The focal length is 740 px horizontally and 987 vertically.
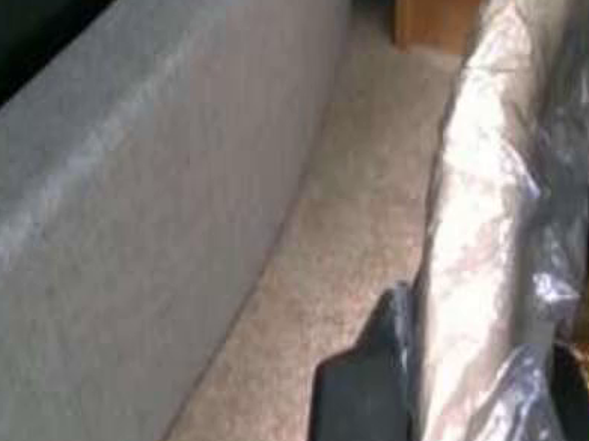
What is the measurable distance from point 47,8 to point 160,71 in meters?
0.061

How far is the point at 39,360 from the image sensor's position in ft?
1.238

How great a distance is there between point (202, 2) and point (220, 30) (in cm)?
1.9

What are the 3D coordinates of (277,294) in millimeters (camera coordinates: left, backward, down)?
(12, -573, 44)

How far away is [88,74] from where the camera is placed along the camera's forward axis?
39.7 centimetres

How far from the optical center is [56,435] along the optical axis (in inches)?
15.88

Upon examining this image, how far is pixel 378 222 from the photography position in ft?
2.019

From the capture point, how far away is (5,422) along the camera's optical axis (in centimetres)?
36.6

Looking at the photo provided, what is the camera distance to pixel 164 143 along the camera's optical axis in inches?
16.99

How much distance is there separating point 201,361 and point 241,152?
11.4cm

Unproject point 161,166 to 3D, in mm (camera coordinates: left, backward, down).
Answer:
(74, -433, -22)

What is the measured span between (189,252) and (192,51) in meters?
0.097

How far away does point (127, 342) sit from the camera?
0.442 metres

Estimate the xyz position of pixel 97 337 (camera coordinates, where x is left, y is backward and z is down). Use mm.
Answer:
(107, -414, 49)

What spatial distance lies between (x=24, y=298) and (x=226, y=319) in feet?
0.670

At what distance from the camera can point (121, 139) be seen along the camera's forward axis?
0.395 m

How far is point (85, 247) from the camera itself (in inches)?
15.37
